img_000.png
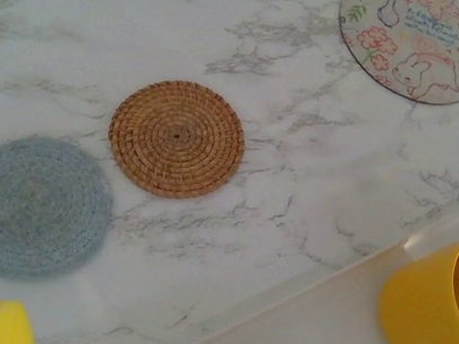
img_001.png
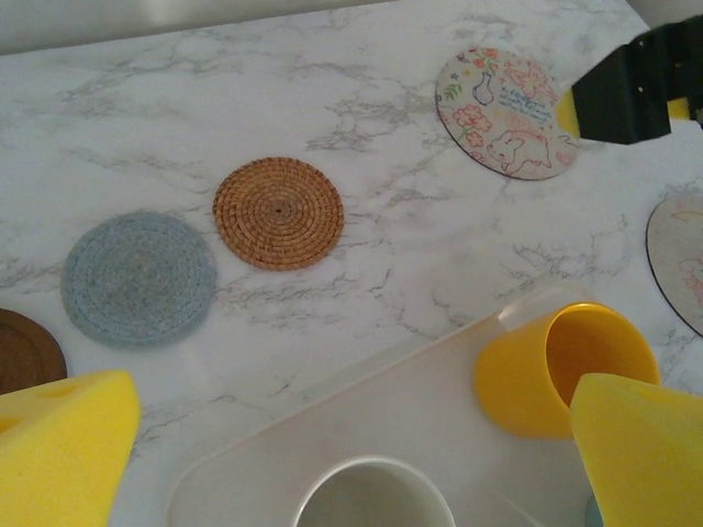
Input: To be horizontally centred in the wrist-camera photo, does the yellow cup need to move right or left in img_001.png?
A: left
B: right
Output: A: left
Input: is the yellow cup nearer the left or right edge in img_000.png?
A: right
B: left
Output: A: right
